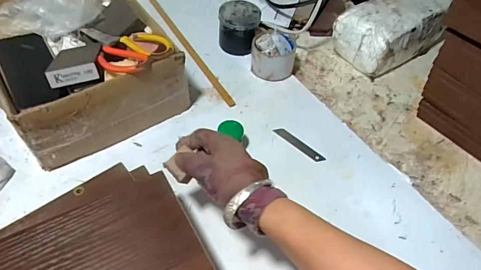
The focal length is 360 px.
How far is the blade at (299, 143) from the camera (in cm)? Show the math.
Edges: (276, 129), (322, 161)
True span ≈ 9.3 cm
Apparent span = √((322 - 276)² + (161 - 129)²) = 56 px
Distance from the camera = focal length · true span / apparent span = 360 · 9.3 / 56 = 59.8 cm
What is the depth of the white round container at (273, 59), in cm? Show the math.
Edges: (273, 31), (273, 81)
True span ≈ 9.7 cm
Apparent span = 81 - 31 = 50 px
Distance from the camera = focal length · true span / apparent span = 360 · 9.7 / 50 = 69.8 cm
